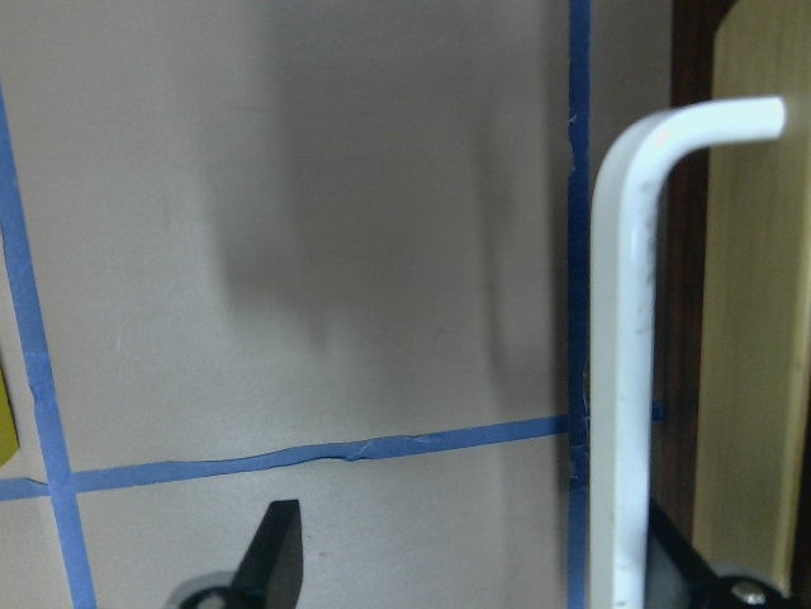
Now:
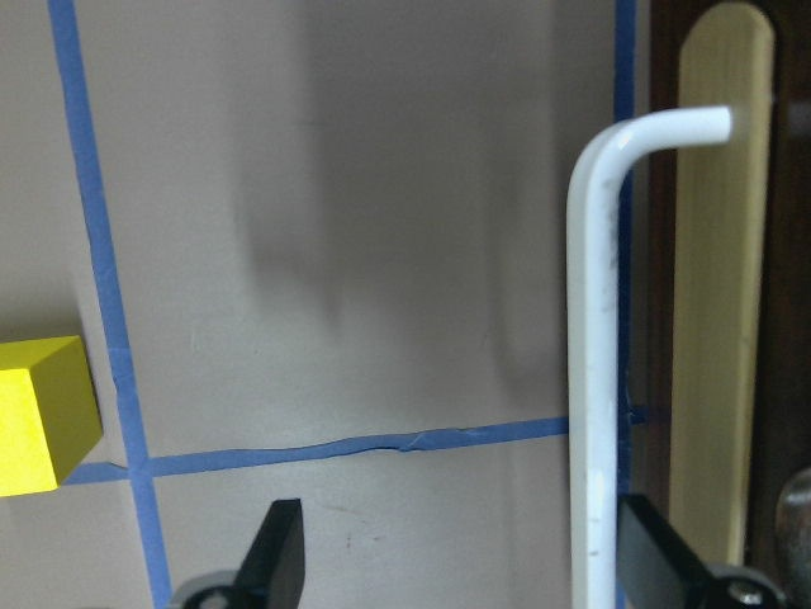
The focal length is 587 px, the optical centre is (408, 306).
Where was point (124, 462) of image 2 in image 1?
[44, 477]
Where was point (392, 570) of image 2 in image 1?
[340, 587]
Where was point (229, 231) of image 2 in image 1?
[158, 225]
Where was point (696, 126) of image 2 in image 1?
moved
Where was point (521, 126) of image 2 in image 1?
[472, 116]
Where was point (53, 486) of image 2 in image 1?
out of view
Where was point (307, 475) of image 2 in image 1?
[246, 487]
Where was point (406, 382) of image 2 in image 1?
[353, 387]
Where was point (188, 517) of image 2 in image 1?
[116, 535]
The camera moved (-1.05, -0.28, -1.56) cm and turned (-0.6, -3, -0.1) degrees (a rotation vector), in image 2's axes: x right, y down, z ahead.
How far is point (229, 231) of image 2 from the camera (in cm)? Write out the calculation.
In image 1: (158, 225)
Lens distortion: small
Corrected for the turn = (158, 225) rotated by (0.6, 3, 0.1) degrees = (193, 220)
Parallax in x = 193 - 229 = -36 px
Pixels from centre = 193 - 408 = -215 px
Depth = (focal length × move right - pixels from centre × move ahead) / parallax = (587 × (-1.05) - (-215) × (-1.56)) / (-36) = (-616.35 - 335.4) / (-36) = -951.75 / (-36) = 26.4 cm
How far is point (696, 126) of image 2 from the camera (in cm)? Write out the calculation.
In image 1: it moved, so can't triangulate
Estimated depth ≈ 14.0 cm
